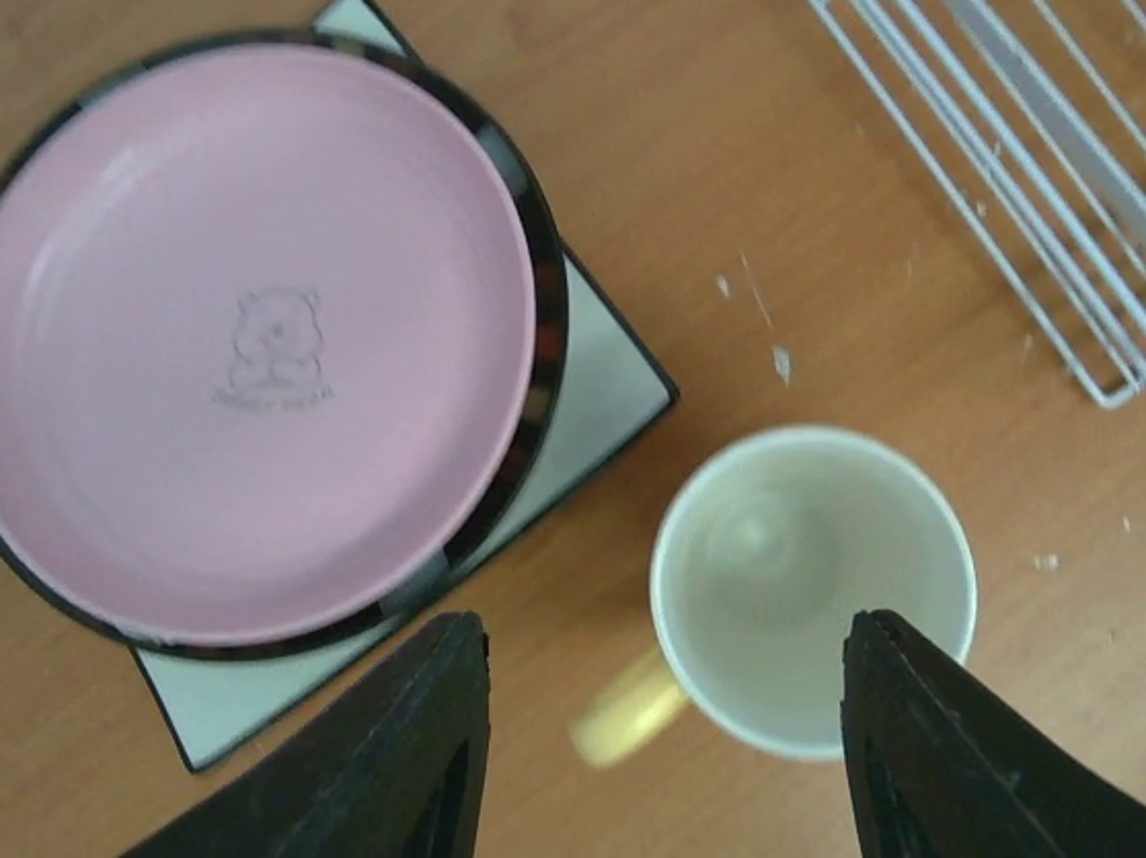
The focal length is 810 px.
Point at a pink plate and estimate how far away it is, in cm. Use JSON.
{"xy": [268, 282], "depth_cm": 28.9}
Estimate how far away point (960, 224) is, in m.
0.316
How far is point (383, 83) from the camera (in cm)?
27.5
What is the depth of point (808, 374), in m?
0.311
